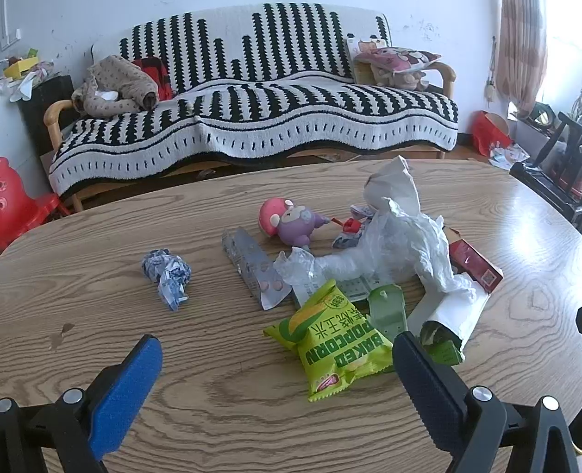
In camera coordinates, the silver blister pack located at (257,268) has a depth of 28.5 centimetres.
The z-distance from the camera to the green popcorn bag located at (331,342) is 19.3 centimetres.
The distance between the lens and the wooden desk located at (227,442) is 16.6 centimetres.
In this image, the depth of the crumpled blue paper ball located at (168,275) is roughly 25.8 centimetres.
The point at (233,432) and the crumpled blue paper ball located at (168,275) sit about 15.9 centimetres from each other.
